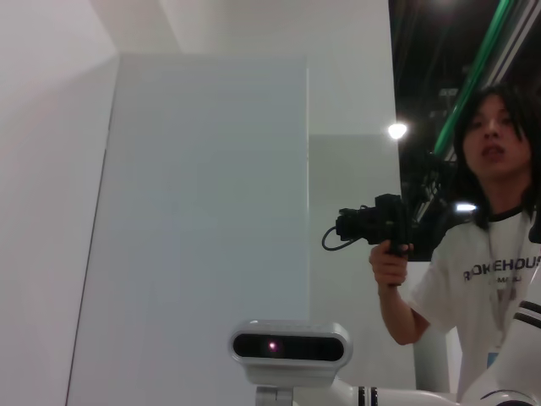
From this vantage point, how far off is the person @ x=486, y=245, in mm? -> 1052 millimeters
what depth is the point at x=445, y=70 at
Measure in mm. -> 5005 millimeters
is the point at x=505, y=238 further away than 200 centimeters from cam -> no
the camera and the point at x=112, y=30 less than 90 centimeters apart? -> no
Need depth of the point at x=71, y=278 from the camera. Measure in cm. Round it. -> 87 centimeters
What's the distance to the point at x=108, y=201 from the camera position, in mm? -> 982 millimeters
